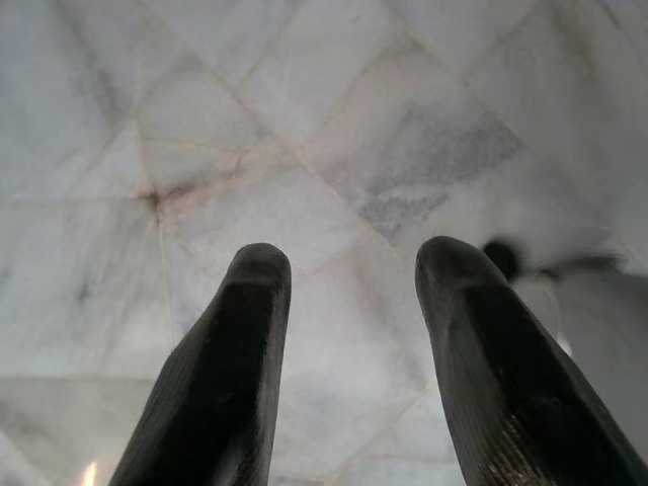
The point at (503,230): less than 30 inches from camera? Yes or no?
yes
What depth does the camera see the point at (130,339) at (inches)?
28 inches
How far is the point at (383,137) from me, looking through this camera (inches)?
25 inches
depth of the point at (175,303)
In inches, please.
27 inches
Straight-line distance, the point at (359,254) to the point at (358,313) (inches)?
4 inches
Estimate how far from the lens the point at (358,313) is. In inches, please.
26 inches
